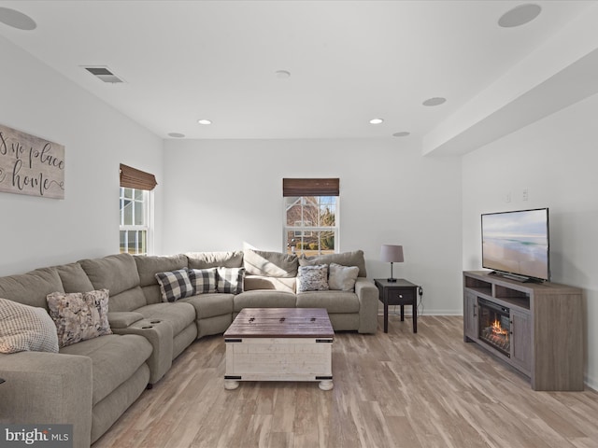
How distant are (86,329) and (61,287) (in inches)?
15.9

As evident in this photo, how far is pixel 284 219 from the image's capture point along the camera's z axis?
17.0ft

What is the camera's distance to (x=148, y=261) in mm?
3990

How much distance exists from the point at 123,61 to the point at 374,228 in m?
3.74

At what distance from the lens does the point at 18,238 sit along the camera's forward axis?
2.55m

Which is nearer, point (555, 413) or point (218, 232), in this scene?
point (555, 413)

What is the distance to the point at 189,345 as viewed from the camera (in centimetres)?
368

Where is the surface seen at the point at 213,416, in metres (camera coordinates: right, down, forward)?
(-0.59, 1.33, 2.33)

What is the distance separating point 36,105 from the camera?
271 centimetres

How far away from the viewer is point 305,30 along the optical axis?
2.23m

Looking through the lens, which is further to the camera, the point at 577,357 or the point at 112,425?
the point at 577,357

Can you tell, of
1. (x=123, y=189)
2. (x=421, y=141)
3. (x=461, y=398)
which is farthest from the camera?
(x=421, y=141)

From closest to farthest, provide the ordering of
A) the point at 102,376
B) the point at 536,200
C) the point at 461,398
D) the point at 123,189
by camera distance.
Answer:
1. the point at 102,376
2. the point at 461,398
3. the point at 536,200
4. the point at 123,189

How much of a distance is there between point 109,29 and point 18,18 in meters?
0.53

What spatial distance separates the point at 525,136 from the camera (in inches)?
139

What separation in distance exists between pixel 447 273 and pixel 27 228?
499 cm

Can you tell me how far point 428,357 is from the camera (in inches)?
135

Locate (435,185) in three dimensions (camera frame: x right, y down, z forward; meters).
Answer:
(2.05, -0.58, 5.06)

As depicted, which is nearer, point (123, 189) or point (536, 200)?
point (536, 200)

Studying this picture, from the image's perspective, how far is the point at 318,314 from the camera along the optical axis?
135 inches

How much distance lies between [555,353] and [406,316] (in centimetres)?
229

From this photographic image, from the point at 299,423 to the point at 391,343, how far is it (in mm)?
1864

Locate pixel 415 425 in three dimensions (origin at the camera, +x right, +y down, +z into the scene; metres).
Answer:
(0.77, 1.33, 2.23)
